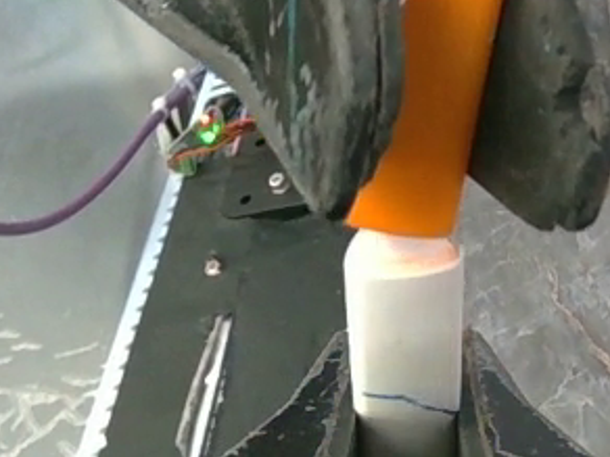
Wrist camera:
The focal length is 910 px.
> Please tell me the depth of the point at (251, 357) as seen from the camera.
405 mm.
> Is the camera more than 42 mm away from the point at (326, 203)?
Yes.
> What depth would a depth sensor at the camera report for the point at (293, 332)?
404 mm.
> How far is the point at (554, 320) from where the picture was taken?
348 mm.
> In terms of depth, which comes first from the camera: the point at (535, 117) or the point at (115, 247)?
The point at (535, 117).
> how far apart the point at (251, 357) and the point at (293, 332)
22 mm.
